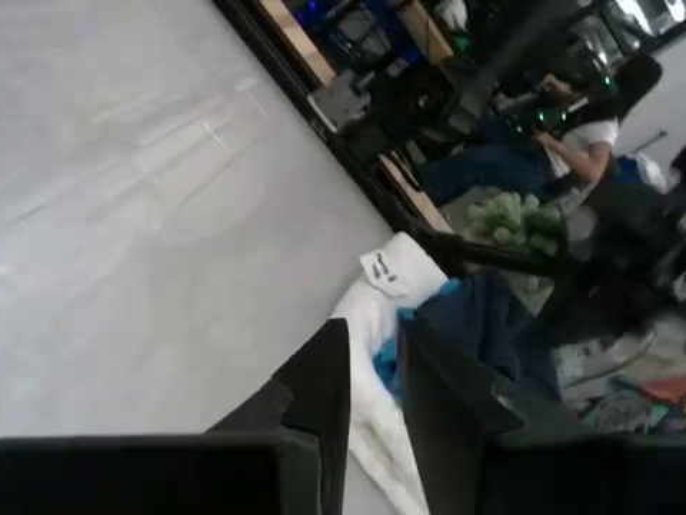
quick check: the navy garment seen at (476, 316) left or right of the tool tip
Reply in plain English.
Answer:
With the gripper as reference, the navy garment seen at (476, 316) sits to the right.
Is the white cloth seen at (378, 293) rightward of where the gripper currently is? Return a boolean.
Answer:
true
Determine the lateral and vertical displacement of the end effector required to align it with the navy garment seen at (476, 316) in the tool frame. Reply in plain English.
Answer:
To line the gripper up with the navy garment seen at (476, 316) in its own frame, it should move 11.3 centimetres right and 12.1 centimetres down.
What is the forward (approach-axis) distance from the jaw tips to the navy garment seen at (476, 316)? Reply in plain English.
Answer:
The approach-axis offset between the TCP and the navy garment seen at (476, 316) is 25.5 centimetres.
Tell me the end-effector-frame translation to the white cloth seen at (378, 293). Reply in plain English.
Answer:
The fingertips will meet the white cloth seen at (378, 293) after a gripper-frame move of 3.1 centimetres right, 10.8 centimetres down and 27.4 centimetres forward.
